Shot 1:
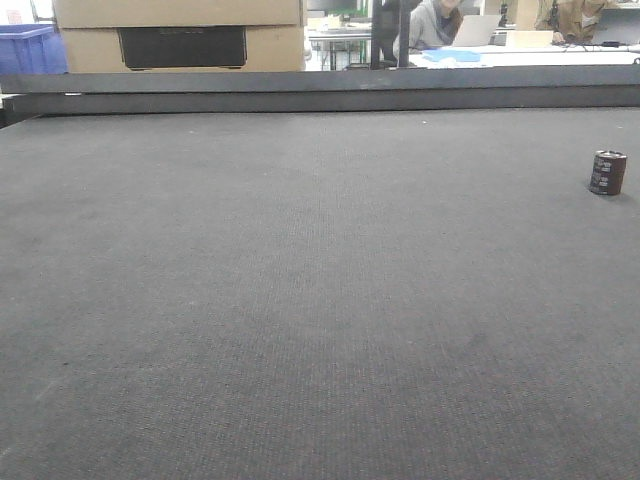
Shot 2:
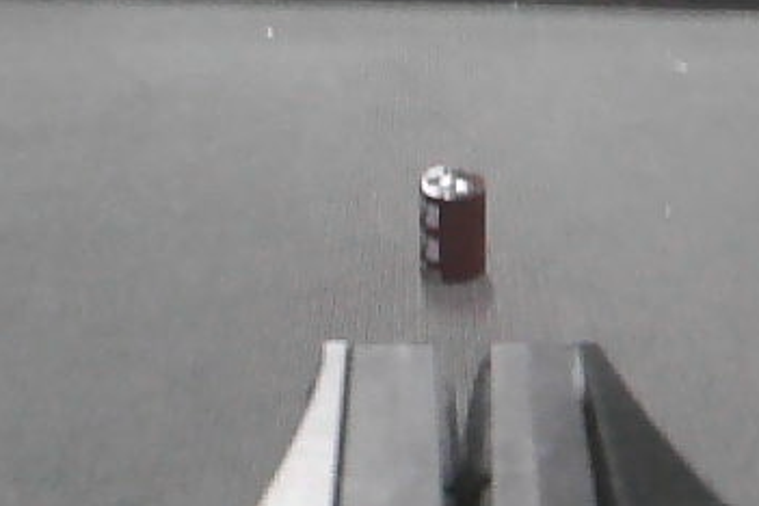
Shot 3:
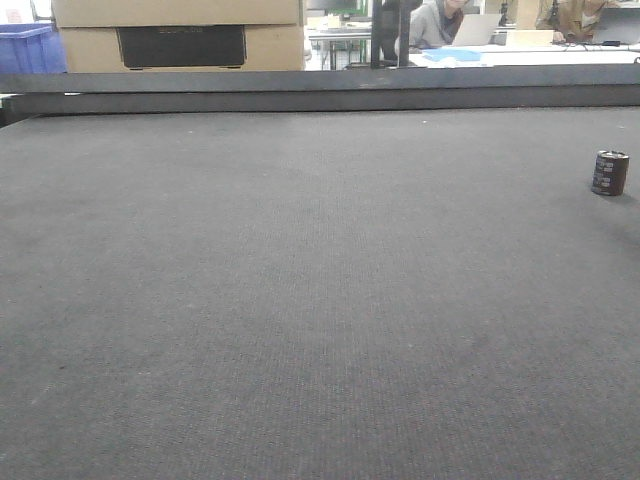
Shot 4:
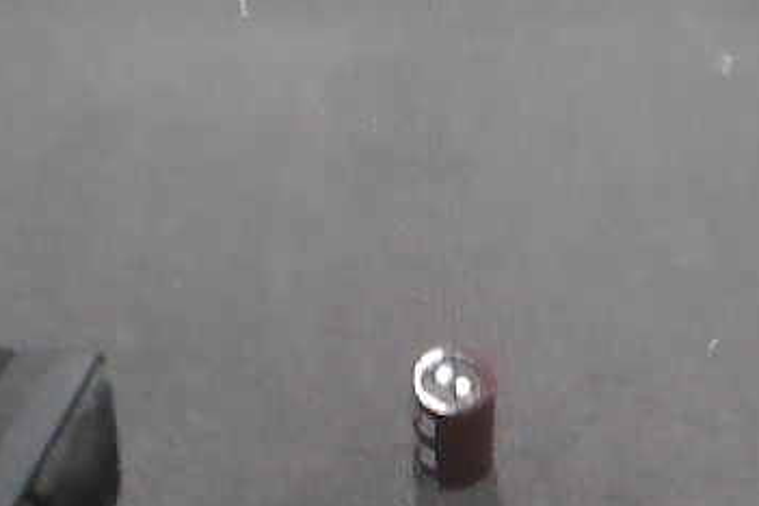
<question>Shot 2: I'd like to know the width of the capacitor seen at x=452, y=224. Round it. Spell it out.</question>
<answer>three centimetres</answer>
